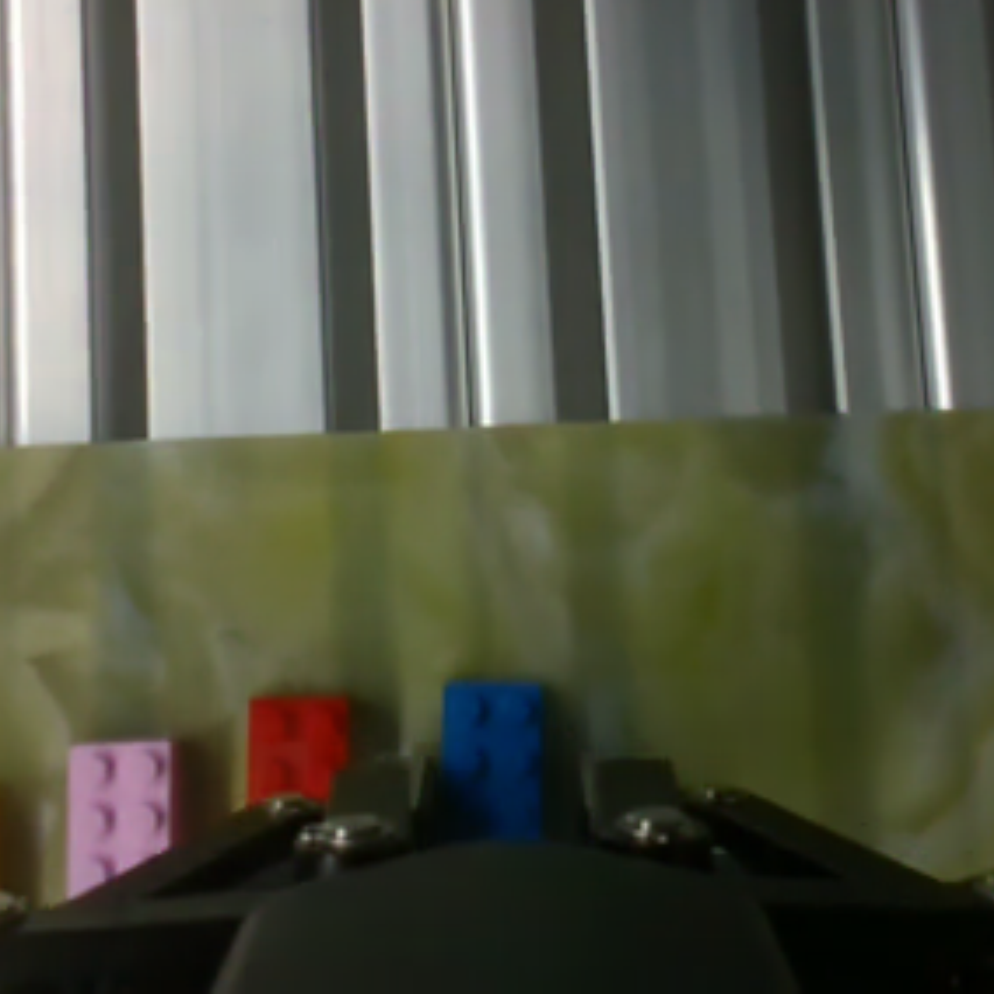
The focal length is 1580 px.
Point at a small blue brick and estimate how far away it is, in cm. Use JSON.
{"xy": [491, 736], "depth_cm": 25.2}
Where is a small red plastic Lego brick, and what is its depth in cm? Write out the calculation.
Location: (295, 729)
Endpoints: (250, 750), (348, 750)
Span in pixels = 348 - 250 = 98 px
True span: about 1.6 cm
Distance from the camera = focal length * true span / span in pixels = 1580 * 1.6 / 98 = 25.8 cm
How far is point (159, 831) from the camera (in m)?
0.25
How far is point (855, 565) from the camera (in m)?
0.27
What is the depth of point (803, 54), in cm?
28.1
